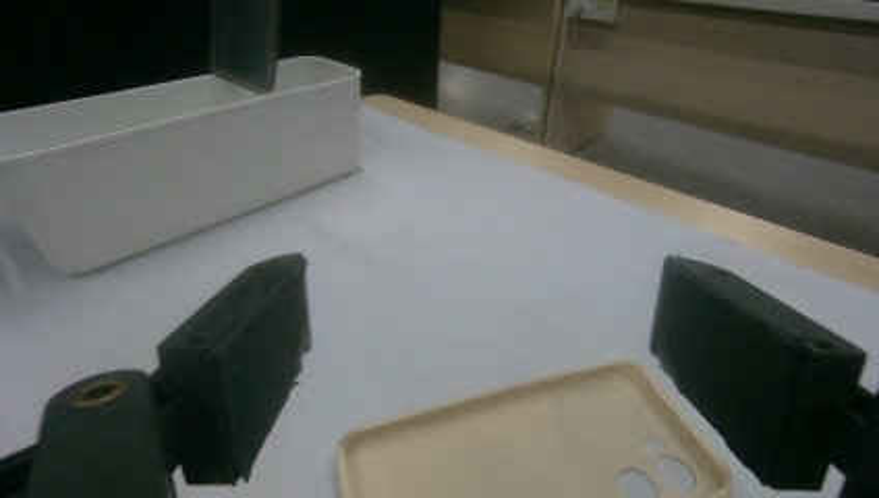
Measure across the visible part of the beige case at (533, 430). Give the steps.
Real span ≈ 16.7 cm
Edges: (355, 430), (693, 430)
Span in pixels = 693 - 355 = 338 px
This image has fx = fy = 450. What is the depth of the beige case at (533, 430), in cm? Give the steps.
Distance = focal length * real span / span in pixels = 450 * 16.7 / 338 = 22.2 cm
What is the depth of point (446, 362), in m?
0.265
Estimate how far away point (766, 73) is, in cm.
132.2
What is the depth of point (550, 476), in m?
0.210
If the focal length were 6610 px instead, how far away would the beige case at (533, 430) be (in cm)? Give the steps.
Distance = focal length * real span / span in pixels = 6610 * 16.7 / 338 = 326.6 cm
